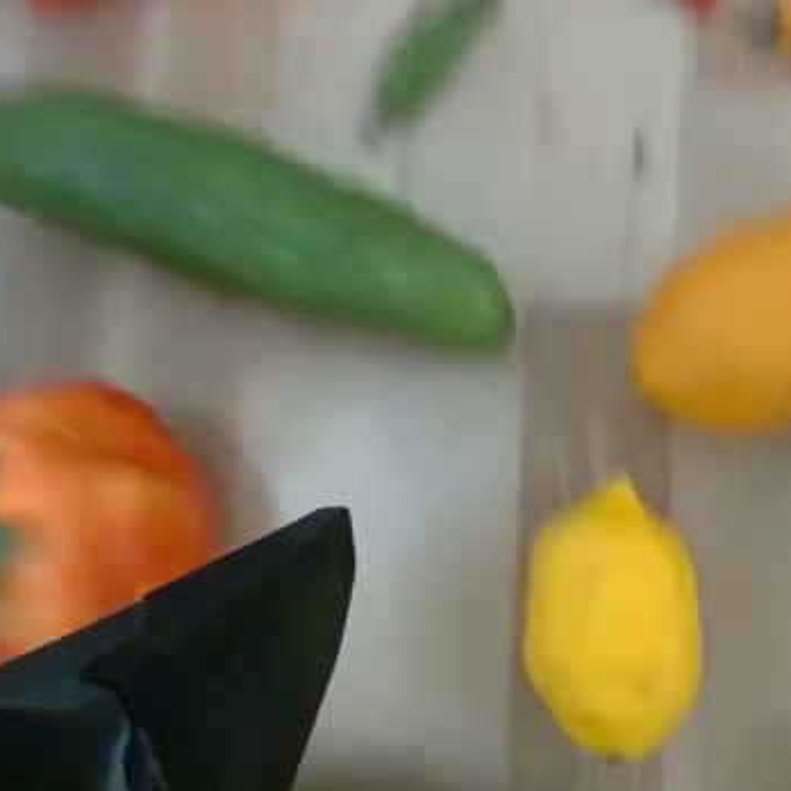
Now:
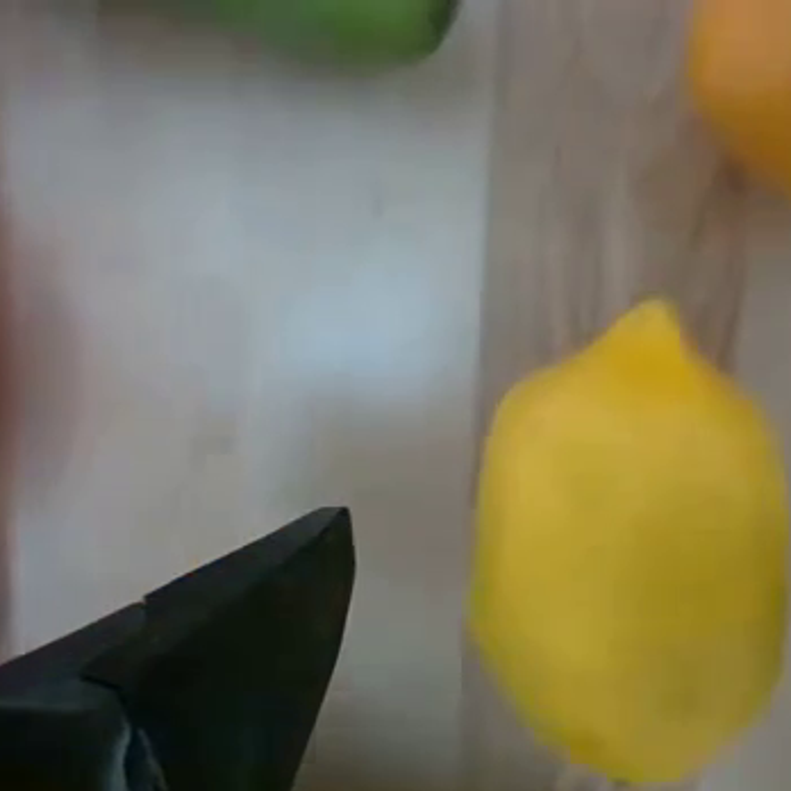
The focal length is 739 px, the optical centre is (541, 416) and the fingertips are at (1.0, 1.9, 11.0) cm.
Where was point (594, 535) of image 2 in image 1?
[593, 606]
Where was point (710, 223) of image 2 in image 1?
[649, 435]
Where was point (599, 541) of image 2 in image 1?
[596, 609]
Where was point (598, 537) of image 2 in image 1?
[595, 607]
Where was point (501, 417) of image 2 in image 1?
[540, 539]
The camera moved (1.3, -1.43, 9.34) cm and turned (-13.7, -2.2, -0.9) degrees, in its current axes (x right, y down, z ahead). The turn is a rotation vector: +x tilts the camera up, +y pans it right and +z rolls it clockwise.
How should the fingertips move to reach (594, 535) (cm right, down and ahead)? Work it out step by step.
In image 1: (593, 606)
Lens distortion: small
Without the rotation = (593, 606) rotated by (13.7, 2.2, 0.9) degrees = (618, 427)
Shift in y = 427 - 535 = -108 px
Pixels from centre = 427 - 416 = 11 px
Depth = (focal length * move down - pixels from centre * move ahead) / shift = (739 * (-1.43) - 11 * 9.34) / (-108) = (-1056.77 - 102.74) / (-108) = -1159.51 / (-108) = 10.7 cm
Right of the camera = (x - centre x) * depth / focal length = (594 - 541) * 10.7 / 739 = 0.8 cm
Down from the camera = (y - centre y) * depth / focal length = (535 - 416) * 10.7 / 739 = 1.7 cm
Offset = (right, down, depth) - fingertips = (0.8, 1.7, 10.7) - (1.0, 1.9, 11.0) = (-0.2, -0.2, -0.3) cm
Between the fingers? yes
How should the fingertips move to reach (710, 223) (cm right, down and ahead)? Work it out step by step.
In image 1: (649, 435)
Lens distortion: small
Without the rotation = (649, 435) rotated by (13.7, 2.2, 0.9) degrees = (682, 257)
Shift in y = 257 - 223 = 34 px
Pixels from centre = 257 - 416 = -159 px
Depth = (focal length * move down - pixels from centre * move ahead) / shift = (739 * (-1.43) - (-159) * 9.34) / 34 = (-1056.77 - (-1485.06)) / 34 = 428.29 / 34 = 12.6 cm
Right of the camera = (x - centre x) * depth / focal length = (710 - 541) * 12.6 / 739 = 2.9 cm
Down from the camera = (y - centre y) * depth / focal length = (223 - 416) * 12.6 / 739 = -3.3 cm
Offset = (right, down, depth) - fingertips = (2.9, -3.3, 12.6) - (1.0, 1.9, 11.0) = (1.9, -5.2, 1.6) cm
Between the fingers? no
